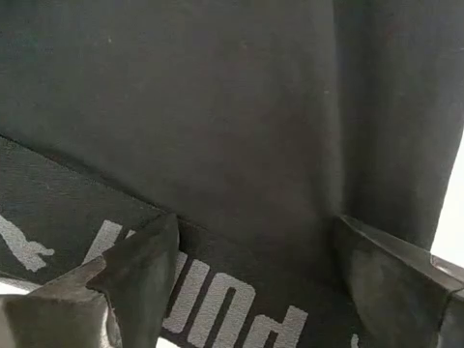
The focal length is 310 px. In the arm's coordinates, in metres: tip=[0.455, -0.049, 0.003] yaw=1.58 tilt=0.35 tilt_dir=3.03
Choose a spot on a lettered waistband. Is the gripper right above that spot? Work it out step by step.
Lettered waistband: pixel (203, 300)
Spot straight below the gripper: (254, 231)
Error right in the image ≈ -0.017 m
Error up in the image ≈ -0.022 m
Image right, in the arm's axes = (cos(yaw), sin(yaw)) = (cos(1.58), sin(1.58)) = (-0.009, 1.000)
Image up, in the arm's axes = (-sin(yaw), cos(yaw)) = (-1.000, -0.009)
Move = error right × image right + error up × image up = -0.017 × (-0.009, 1.000) + (-0.022) × (-1.000, -0.009) = (0.022, -0.017) m
Goal = tip + move = (0.455, -0.049) + (0.022, -0.017) = (0.477, -0.066) m
Distance to move = √(0.022² + (-0.017)²) = 0.028 m
Lined up (within 0.02 m)? 0.028 ≥ 0.02, so no
